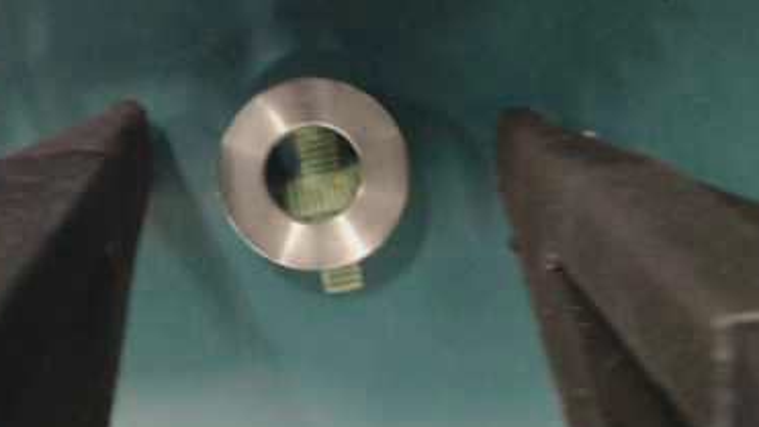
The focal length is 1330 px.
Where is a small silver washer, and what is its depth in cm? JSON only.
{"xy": [311, 103], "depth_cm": 16.6}
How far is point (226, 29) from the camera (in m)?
0.17
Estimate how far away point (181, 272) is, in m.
0.17
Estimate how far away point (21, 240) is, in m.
0.10
